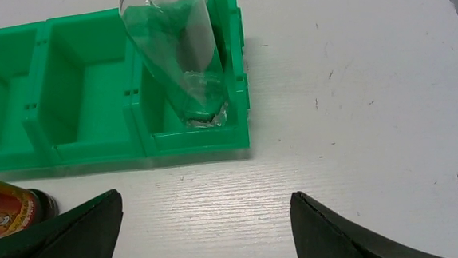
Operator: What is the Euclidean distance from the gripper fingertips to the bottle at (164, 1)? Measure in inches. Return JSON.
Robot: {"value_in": 6.1}
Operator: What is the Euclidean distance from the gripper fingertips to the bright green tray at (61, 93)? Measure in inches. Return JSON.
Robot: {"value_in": 13.0}
